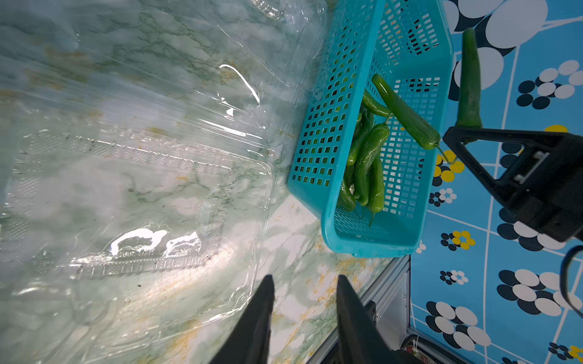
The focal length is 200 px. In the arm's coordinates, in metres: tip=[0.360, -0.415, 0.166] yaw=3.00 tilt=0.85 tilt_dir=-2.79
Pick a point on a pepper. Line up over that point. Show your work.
Pepper: pixel (424, 133)
Spot straight below the gripper: (197, 216)
Offset right in the image ≈ 0.199 m
Offset up in the image ≈ 0.074 m
Image right, in the arm's axes = (cos(yaw), sin(yaw)) = (cos(3.00), sin(3.00)) = (-0.990, 0.141)
Image up, in the arm's axes = (-sin(yaw), cos(yaw)) = (-0.141, -0.990)
Move = offset right · image right + offset up · image up = 0.199 · (-0.990, 0.141) + 0.074 · (-0.141, -0.990) = (-0.207, -0.045) m
New position = tip + move = (0.360, -0.415) + (-0.207, -0.045) = (0.153, -0.460) m
Length of the move = √((-0.207)² + (-0.045)²) = 0.212 m
Lined up already (within 0.02 m)? 0.212 ≥ 0.02, so no
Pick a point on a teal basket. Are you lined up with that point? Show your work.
Teal basket: pixel (389, 38)
Spot straight below the gripper: (197, 216)
Offset right in the image ≈ 0.324 m
Offset up in the image ≈ 0.241 m
Image right, in the arm's axes = (cos(yaw), sin(yaw)) = (cos(3.00), sin(3.00)) = (-0.990, 0.141)
Image up, in the arm's axes = (-sin(yaw), cos(yaw)) = (-0.141, -0.990)
Move = offset right · image right + offset up · image up = 0.324 · (-0.990, 0.141) + 0.241 · (-0.141, -0.990) = (-0.355, -0.193) m
New position = tip + move = (0.360, -0.415) + (-0.355, -0.193) = (0.005, -0.608) m
Length of the move = √((-0.355)² + (-0.193)²) = 0.404 m
Lined up (within 0.02 m)? 0.404 ≥ 0.02, so no
